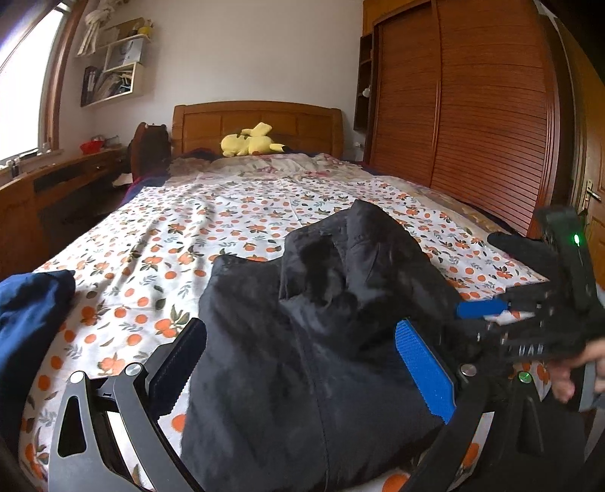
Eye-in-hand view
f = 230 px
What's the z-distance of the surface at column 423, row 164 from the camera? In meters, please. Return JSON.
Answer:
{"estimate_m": 1.176}
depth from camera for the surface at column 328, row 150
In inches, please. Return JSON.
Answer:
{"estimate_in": 75.7}
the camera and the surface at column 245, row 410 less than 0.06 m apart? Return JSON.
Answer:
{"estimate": false}
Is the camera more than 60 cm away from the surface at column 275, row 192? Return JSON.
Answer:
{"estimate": true}
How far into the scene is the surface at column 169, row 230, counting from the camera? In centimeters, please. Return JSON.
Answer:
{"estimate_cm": 49.7}
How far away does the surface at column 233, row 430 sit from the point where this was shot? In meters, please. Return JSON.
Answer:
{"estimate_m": 0.115}
